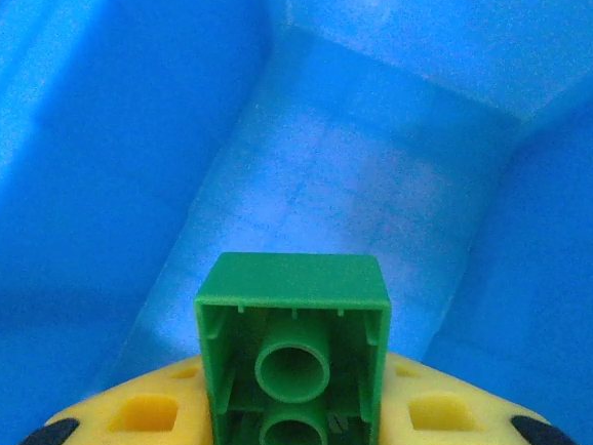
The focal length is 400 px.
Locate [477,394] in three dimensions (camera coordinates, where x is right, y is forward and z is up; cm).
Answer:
(3.2, 7.1, -3.0)

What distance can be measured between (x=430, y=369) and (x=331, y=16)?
16.5 centimetres

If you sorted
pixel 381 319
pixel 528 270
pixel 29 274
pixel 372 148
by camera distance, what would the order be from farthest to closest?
pixel 372 148 → pixel 528 270 → pixel 29 274 → pixel 381 319

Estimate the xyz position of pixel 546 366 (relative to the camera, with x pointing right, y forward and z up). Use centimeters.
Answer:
(6.2, 10.0, -3.6)

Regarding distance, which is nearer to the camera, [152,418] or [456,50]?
[152,418]

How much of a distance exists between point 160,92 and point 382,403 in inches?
4.28

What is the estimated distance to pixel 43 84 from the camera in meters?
0.087

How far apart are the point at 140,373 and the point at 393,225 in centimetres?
13.5

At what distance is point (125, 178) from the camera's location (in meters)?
0.129

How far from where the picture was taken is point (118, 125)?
0.374ft

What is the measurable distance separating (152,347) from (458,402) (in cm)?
15.0

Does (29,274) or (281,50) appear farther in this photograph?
(281,50)

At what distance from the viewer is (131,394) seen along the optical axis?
0.070m

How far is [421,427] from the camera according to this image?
0.061 meters

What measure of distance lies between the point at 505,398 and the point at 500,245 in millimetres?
65

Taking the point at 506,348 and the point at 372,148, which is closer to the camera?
the point at 506,348

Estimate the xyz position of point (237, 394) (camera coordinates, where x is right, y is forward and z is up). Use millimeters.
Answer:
(-12, 79, -34)

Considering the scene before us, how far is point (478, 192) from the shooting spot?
188 mm

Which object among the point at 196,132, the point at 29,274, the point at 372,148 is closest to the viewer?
the point at 29,274

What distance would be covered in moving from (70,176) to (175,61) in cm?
5.0

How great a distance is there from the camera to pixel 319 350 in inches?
2.71

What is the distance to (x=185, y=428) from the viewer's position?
0.062 metres

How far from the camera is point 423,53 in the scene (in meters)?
0.183
